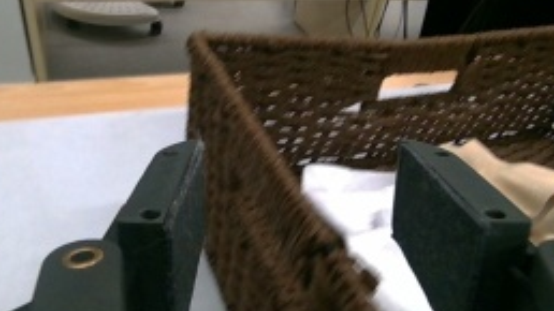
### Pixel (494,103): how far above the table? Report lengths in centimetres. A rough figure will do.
It's 6 cm up.

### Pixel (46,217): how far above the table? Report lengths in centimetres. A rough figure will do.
Its height is 0 cm.

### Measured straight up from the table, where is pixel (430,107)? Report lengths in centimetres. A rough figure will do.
Its height is 6 cm.

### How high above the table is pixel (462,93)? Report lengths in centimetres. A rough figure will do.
It's 7 cm up.

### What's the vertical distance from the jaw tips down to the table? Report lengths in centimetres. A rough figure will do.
The tips are 16 cm up.

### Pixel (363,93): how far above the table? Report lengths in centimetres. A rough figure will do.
It's 8 cm up.

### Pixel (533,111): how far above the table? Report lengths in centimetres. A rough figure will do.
It's 5 cm up.

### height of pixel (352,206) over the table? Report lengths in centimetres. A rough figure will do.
Its height is 3 cm.

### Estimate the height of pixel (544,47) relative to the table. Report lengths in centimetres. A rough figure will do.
Its height is 11 cm.

